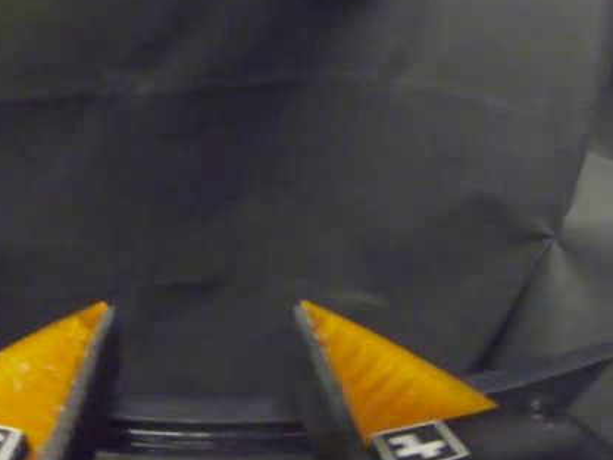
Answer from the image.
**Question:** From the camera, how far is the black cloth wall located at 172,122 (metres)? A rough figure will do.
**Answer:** 0.44 m.

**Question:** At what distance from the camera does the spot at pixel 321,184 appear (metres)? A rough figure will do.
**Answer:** 0.54 m.

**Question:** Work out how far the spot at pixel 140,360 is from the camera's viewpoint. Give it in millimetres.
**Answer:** 720 mm.

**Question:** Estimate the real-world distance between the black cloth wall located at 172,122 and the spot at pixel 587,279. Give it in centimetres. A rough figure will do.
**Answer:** 58 cm.

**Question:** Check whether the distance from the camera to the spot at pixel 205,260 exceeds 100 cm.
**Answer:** Nope.

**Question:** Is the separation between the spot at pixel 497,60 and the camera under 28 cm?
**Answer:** Nope.

